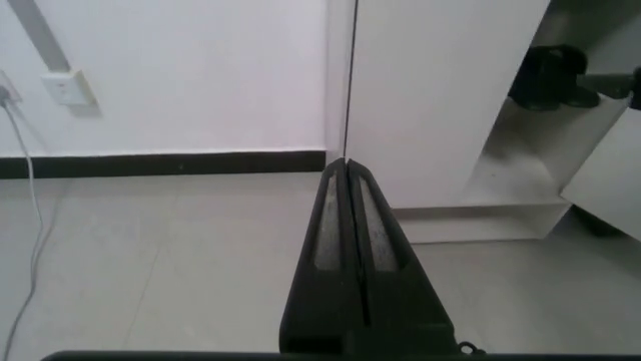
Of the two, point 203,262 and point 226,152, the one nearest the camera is point 203,262.
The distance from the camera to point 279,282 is 58 cm.
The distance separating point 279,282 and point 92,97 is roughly 50 cm.
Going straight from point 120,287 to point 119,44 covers 42 cm.
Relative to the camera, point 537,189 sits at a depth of 58 cm.
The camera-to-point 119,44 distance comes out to 55 cm.
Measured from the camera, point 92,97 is 61 cm away.
